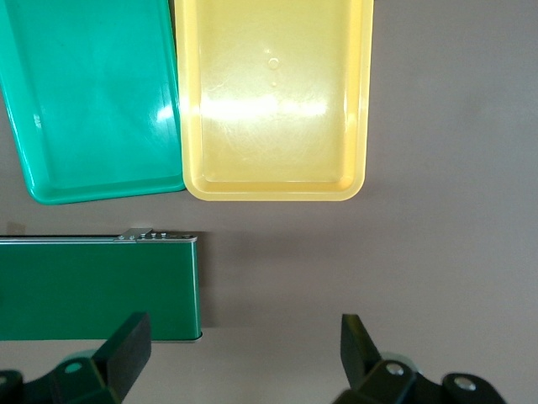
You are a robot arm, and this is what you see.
What two moves in the plane normal to the approach direction would put the TCP in line with the yellow tray at (275,71) in centimeters? No need to be exact.

Just 2 centimetres right and 21 centimetres up.

How much reach is still needed along the approach axis to get level with the yellow tray at (275,71) in centimeters? No need to be exact.

The yellow tray at (275,71): 33 centimetres.

